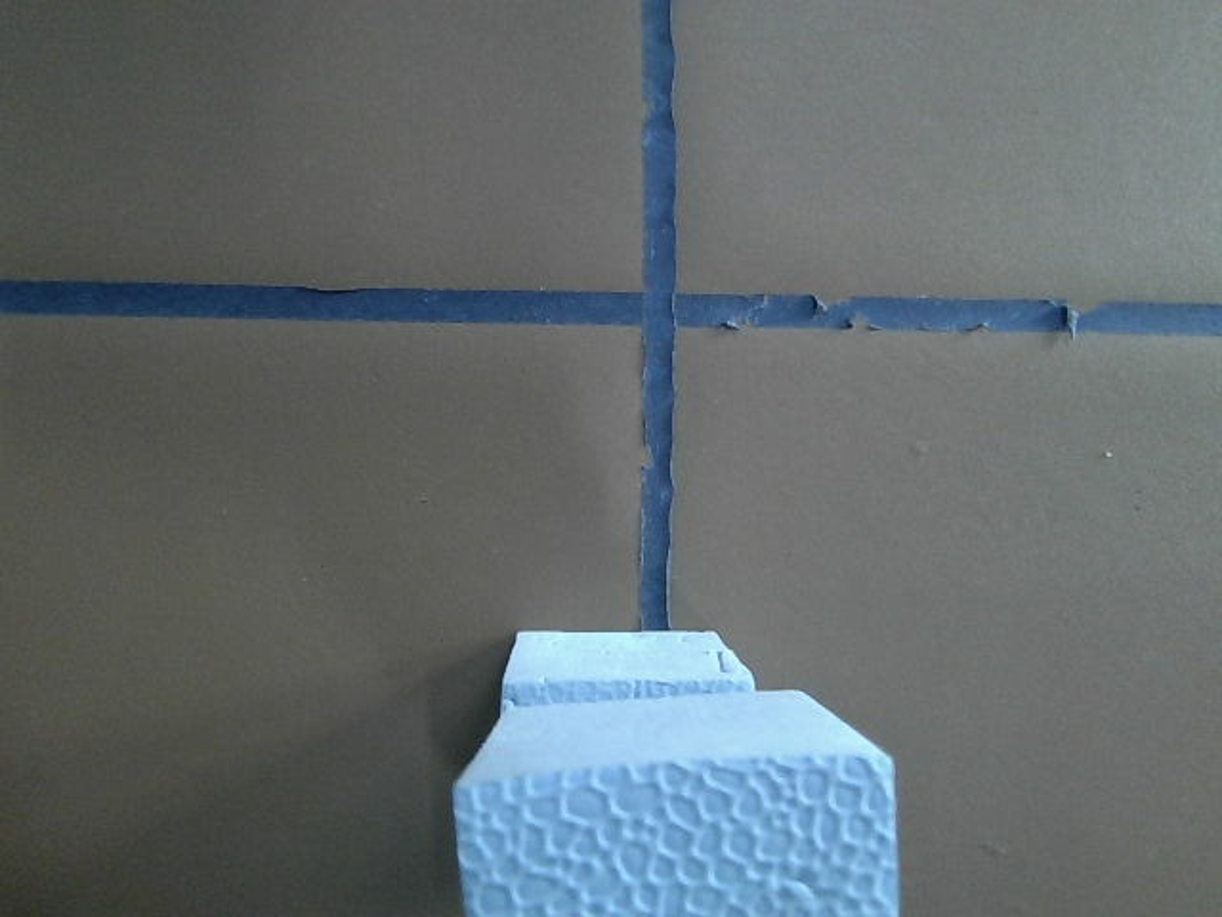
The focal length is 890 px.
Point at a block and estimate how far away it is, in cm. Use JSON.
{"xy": [694, 803], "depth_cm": 13.1}
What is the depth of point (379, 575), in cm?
26.2
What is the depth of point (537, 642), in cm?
25.2
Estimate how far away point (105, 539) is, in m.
0.258
